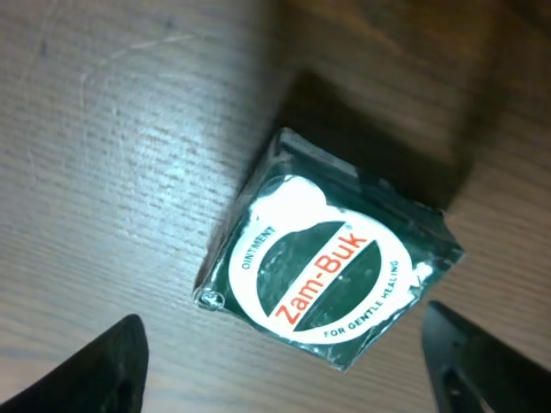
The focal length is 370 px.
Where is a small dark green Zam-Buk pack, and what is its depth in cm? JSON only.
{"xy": [332, 251], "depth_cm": 10.4}
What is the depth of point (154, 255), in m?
0.144
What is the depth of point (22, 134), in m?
0.121
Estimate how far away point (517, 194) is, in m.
0.122
